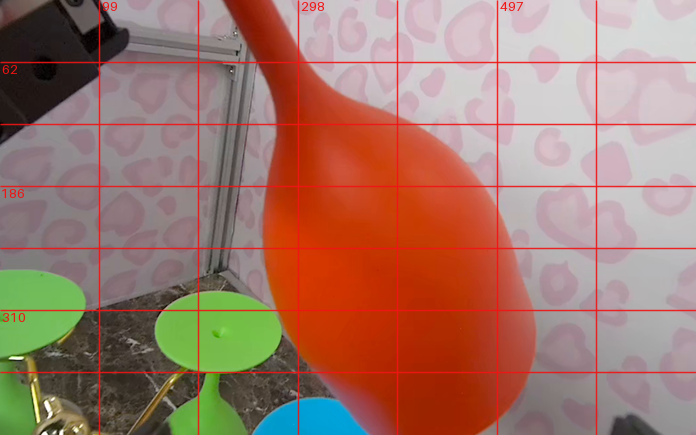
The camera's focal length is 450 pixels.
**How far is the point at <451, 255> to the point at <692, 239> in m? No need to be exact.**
0.40 m

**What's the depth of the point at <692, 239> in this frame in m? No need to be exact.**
0.39 m

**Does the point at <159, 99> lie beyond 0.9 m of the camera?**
Nope

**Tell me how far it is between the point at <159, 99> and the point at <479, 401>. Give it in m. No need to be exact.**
0.73 m

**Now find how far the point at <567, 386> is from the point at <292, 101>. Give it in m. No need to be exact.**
0.51 m

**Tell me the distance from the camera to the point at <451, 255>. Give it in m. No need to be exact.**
0.11 m

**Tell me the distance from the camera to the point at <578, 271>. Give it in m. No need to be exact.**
0.46 m

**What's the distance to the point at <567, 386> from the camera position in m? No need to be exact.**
0.49 m

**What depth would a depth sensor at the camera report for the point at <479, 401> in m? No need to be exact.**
0.14 m

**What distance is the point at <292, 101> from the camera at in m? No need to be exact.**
0.10 m

